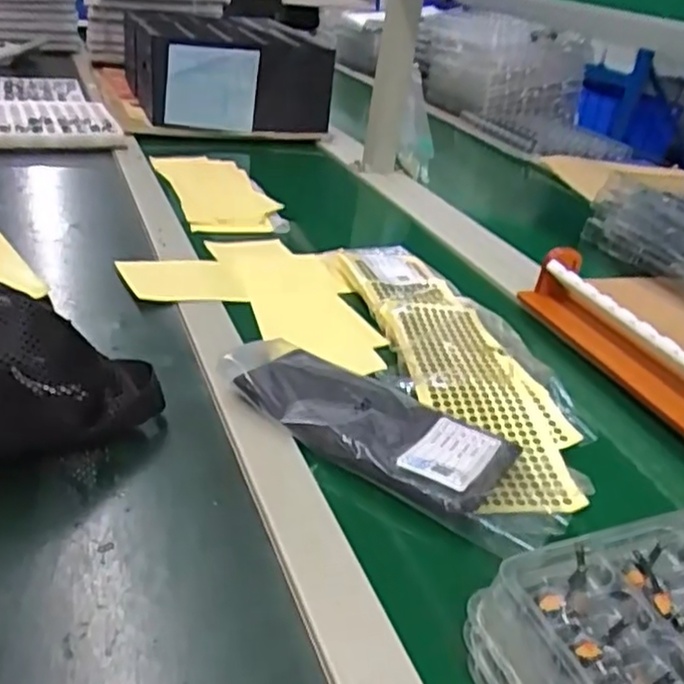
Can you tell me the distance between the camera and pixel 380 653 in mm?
335

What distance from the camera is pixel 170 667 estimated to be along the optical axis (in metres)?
0.321

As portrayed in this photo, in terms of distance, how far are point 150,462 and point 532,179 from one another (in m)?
1.059

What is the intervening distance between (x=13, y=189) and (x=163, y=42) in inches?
15.14

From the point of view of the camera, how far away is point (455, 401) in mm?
511

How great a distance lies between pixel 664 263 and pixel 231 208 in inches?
20.80

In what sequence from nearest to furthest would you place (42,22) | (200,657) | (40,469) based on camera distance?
(200,657)
(40,469)
(42,22)

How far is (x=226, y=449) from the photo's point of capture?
0.446m

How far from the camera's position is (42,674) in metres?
0.308

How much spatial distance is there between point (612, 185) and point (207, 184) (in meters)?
0.549

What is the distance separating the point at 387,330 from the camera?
0.623 meters

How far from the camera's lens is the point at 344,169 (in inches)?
42.19

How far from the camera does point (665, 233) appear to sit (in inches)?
33.35

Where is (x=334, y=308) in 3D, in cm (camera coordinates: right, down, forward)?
(-0.8, -3.3, 68.6)

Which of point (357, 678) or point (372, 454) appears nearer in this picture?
point (357, 678)

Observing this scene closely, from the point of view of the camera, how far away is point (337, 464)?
46.3cm

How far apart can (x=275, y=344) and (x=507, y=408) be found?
0.601 ft

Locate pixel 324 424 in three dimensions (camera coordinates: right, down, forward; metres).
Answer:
(-0.012, 0.055, 0.464)

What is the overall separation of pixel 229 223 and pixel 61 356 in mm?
437

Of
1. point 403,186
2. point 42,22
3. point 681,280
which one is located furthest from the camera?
point 42,22

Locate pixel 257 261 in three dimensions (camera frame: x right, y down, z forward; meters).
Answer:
(-0.088, -0.084, 0.726)

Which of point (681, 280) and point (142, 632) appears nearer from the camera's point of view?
point (142, 632)

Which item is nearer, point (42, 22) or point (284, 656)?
point (284, 656)
